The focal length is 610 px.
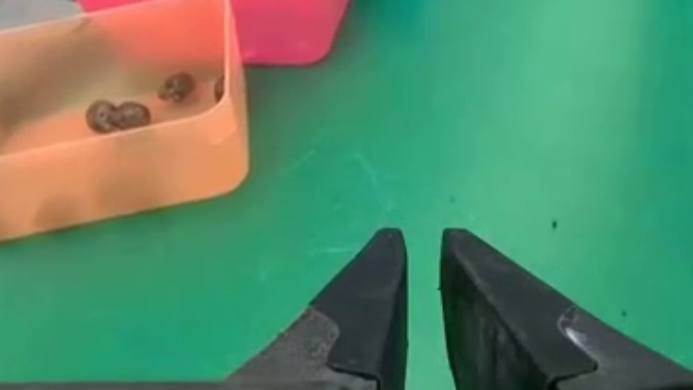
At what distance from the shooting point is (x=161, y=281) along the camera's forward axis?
32.4 cm

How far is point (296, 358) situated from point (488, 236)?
0.838ft

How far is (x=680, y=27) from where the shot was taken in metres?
0.388

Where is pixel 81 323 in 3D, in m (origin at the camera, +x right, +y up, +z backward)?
(-0.133, -0.064, -0.316)

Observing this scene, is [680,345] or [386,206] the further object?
[386,206]

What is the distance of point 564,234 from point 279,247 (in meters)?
0.145

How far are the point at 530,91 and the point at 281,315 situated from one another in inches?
8.03

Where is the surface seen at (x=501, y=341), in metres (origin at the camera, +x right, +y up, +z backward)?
(0.018, -0.017, -0.072)

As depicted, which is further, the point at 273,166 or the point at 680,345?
the point at 273,166

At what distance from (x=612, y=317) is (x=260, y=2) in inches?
10.78

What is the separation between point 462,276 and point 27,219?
1.070 feet

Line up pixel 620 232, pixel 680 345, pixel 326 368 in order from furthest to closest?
pixel 620 232 → pixel 680 345 → pixel 326 368

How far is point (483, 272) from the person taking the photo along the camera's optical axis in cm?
8.7

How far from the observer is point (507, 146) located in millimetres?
346

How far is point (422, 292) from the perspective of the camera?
0.293m

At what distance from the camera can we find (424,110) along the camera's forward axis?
0.377m

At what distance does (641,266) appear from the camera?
28.1 cm

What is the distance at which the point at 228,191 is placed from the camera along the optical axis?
0.358 metres

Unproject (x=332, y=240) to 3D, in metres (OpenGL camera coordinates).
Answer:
(-0.007, -0.023, -0.323)

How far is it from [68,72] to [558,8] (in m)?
0.345

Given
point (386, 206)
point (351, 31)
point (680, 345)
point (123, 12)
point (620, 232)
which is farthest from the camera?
point (351, 31)

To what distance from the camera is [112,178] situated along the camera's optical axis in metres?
0.331
